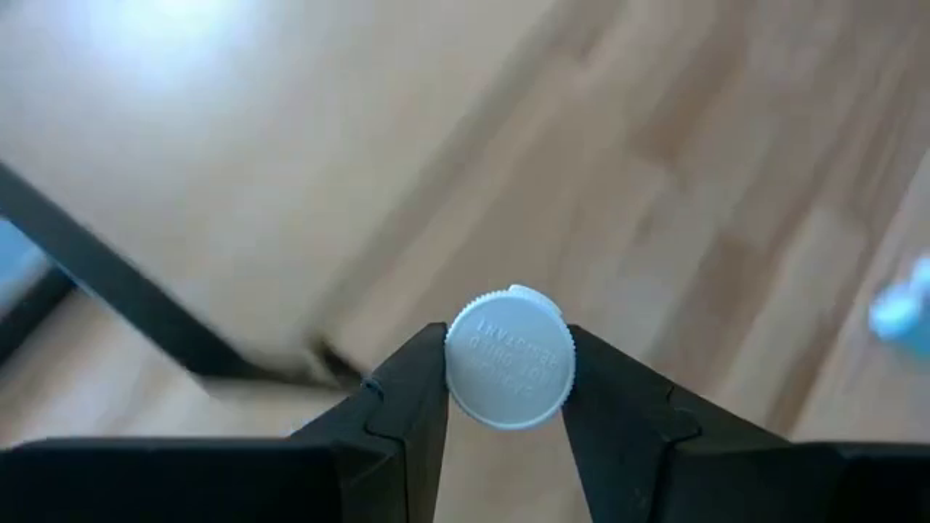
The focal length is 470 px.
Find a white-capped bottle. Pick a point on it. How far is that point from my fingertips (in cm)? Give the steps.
Where the fingertips would meet: pixel (512, 347), depth ≈ 11.0 cm
White-capped bottle: pixel (507, 361), depth ≈ 9.2 cm
Ahead = object depth − fingertip depth = 9.2 − 11.0 = -1.8 cm
Right of the fingertips ≈ -0.2 cm
Down from the fingertips ≈ 0.0 cm
Total distance = √(ahead² + right² + down²) = √((-1.8)² + (-0.2)² + 0.0²) = 1.8 cm
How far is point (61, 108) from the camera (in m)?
0.357
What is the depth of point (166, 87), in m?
0.358
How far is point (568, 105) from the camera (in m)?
0.339
